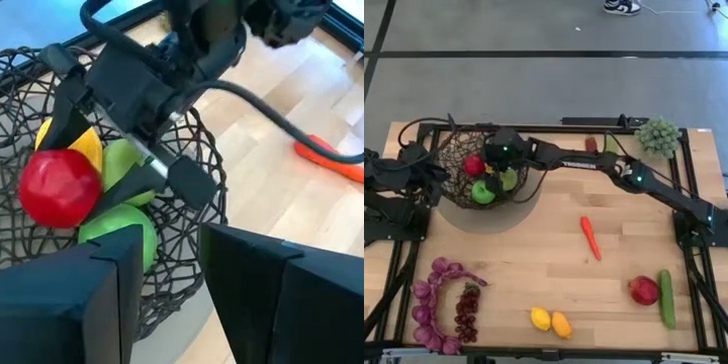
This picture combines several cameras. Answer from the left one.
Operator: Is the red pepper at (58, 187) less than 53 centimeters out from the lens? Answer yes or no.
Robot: yes
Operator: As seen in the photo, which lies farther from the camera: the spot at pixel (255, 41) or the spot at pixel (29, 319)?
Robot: The spot at pixel (255, 41) is farther.
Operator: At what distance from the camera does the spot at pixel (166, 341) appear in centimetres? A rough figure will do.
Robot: 35 centimeters, roughly.
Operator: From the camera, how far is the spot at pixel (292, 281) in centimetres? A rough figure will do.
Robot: I'd estimate 6 centimeters.
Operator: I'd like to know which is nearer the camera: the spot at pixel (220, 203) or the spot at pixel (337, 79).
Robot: The spot at pixel (220, 203) is in front.
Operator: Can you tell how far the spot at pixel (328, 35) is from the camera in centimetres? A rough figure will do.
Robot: That's 77 centimeters.
